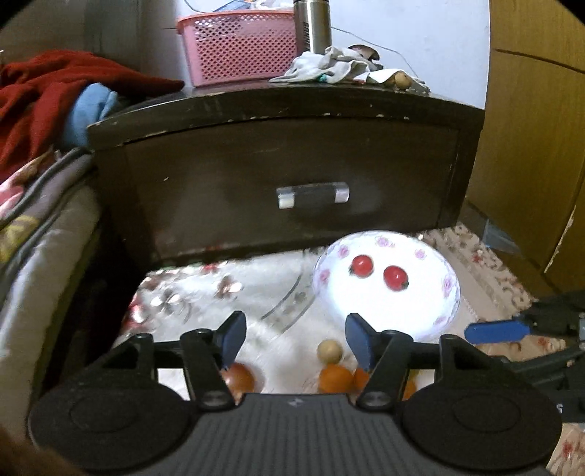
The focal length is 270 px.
Measured in 3D, the distance from the surface at (438, 178) to the surface at (255, 219) is 0.281 m.
Of the surface at (282, 392) and the surface at (308, 47), the shallower in depth is the surface at (282, 392).
From the viewpoint of this photo, the surface at (269, 297) is 0.335 m away.
Seen from the camera, the surface at (248, 148) lies at a depth of 0.295 m.
The estimated depth of the surface at (490, 390) from the camera is 0.052 m.
In camera coordinates, the surface at (255, 219) has a depth of 0.357 m.
The range from the camera to the surface at (438, 178) is 0.365 m.
